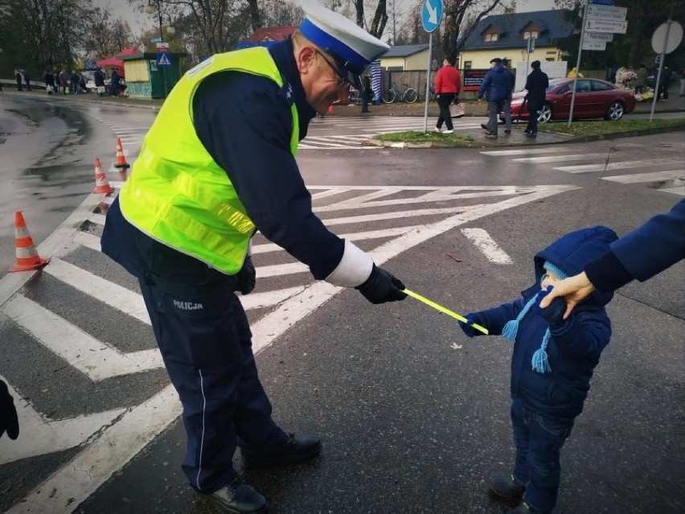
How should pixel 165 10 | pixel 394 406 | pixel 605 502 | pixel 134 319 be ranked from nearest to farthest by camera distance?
1. pixel 605 502
2. pixel 394 406
3. pixel 134 319
4. pixel 165 10

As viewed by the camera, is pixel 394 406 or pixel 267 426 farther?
pixel 394 406

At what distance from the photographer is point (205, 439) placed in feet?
6.75

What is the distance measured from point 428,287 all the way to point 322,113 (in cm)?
273

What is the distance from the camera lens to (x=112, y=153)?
13.1 m

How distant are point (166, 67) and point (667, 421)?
129 feet

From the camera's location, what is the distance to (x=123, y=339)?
3.59 m

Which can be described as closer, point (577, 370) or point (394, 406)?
point (577, 370)

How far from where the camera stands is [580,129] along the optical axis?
48.6ft

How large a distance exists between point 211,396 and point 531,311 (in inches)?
54.1

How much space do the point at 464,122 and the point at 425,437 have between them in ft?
58.3

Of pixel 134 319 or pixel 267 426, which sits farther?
pixel 134 319

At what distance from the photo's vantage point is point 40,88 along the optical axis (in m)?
54.7

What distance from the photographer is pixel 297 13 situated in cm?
5469

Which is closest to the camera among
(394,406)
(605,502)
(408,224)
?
(605,502)

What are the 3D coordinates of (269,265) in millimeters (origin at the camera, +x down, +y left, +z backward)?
(83, 753, -5012)

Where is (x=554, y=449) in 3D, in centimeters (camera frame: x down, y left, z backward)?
(77, -85, -195)

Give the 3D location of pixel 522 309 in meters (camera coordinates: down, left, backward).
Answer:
(0.23, -0.77, -2.09)

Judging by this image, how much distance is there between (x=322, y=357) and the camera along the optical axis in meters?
3.26

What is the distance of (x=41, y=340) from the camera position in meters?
3.61

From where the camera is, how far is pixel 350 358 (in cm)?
325

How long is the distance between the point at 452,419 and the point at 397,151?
33.8 ft

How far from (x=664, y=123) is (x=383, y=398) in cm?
1784
